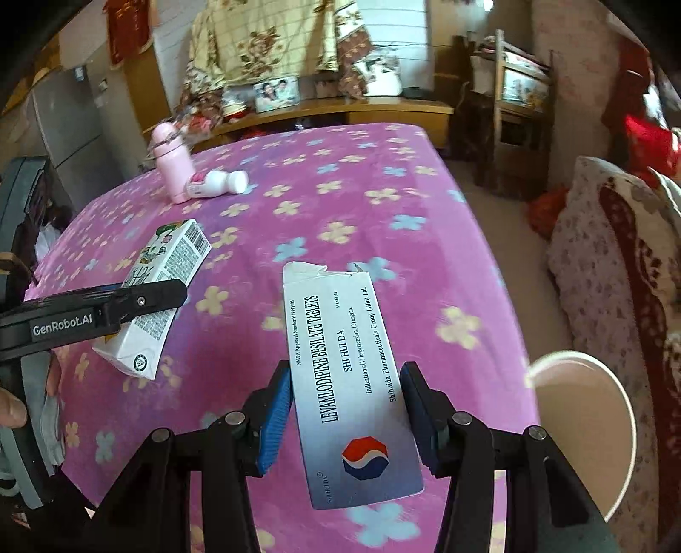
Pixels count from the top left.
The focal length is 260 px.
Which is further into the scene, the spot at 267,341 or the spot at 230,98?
The spot at 230,98.
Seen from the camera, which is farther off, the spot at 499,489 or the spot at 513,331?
The spot at 513,331.
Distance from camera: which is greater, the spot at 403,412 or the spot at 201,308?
The spot at 201,308.
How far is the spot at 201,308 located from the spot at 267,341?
About 3.6 in.
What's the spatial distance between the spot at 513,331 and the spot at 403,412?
About 6.4 in.
